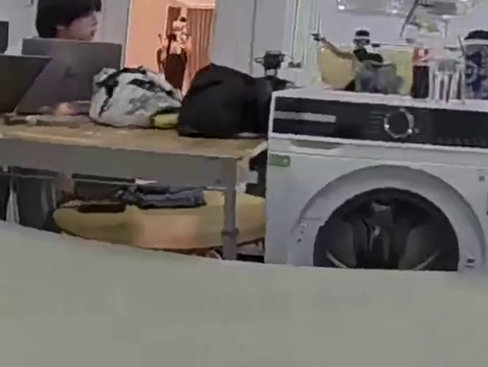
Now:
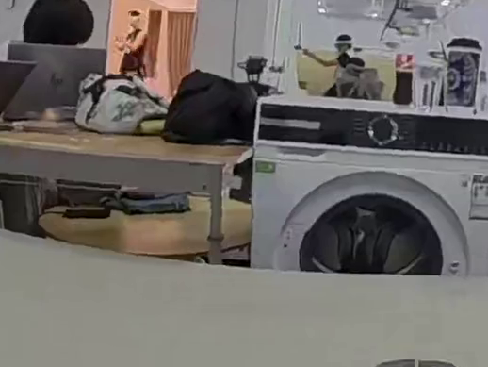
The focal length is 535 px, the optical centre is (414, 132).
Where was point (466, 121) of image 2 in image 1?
[483, 114]
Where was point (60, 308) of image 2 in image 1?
[67, 302]
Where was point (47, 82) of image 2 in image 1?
[61, 76]
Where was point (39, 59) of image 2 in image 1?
[54, 54]
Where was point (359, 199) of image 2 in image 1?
[374, 193]
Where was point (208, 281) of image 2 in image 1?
[218, 278]
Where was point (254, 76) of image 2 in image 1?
[272, 71]
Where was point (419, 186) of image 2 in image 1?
[436, 180]
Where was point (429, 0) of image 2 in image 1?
out of view
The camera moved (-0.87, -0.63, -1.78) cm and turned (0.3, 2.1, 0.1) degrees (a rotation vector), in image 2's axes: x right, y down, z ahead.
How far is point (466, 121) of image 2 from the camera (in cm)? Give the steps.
Match in image 1: (483, 114)
Lens distortion: small
Without the rotation = (483, 114) rotated by (-0.3, -2.1, -0.1) degrees = (463, 117)
Disparity in y = 117 - 121 = -4 px, too small to triangulate
Estimated depth ~ 125.4 cm
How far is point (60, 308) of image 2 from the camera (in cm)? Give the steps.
Match in image 1: (67, 302)
Lens distortion: too large to triangulate
Estimated depth ~ 61.0 cm
